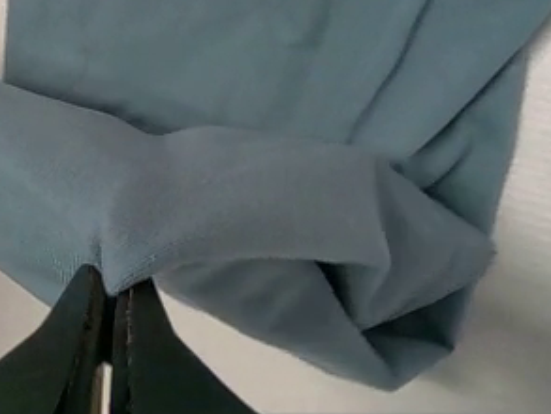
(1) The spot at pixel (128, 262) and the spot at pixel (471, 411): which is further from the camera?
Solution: The spot at pixel (471, 411)
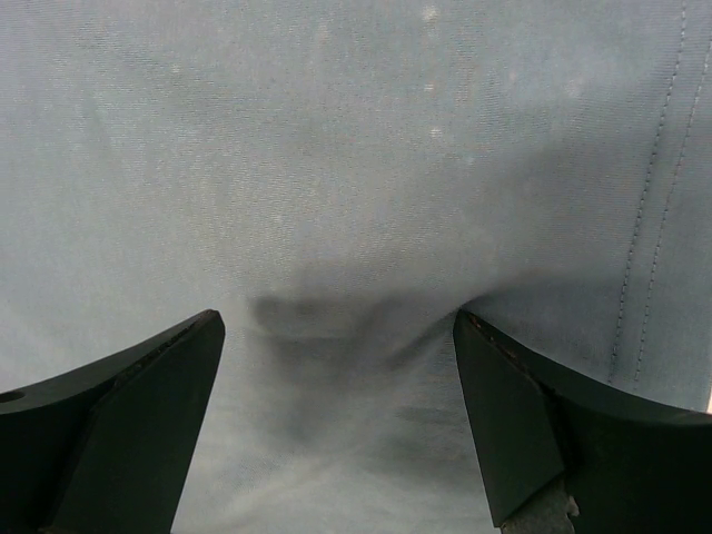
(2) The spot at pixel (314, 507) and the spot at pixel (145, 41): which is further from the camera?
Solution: The spot at pixel (314, 507)
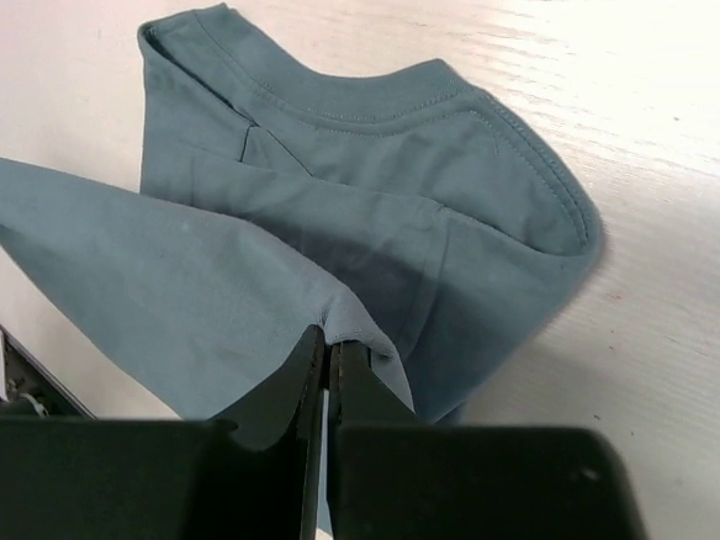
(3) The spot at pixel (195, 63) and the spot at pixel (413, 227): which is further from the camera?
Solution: The spot at pixel (195, 63)
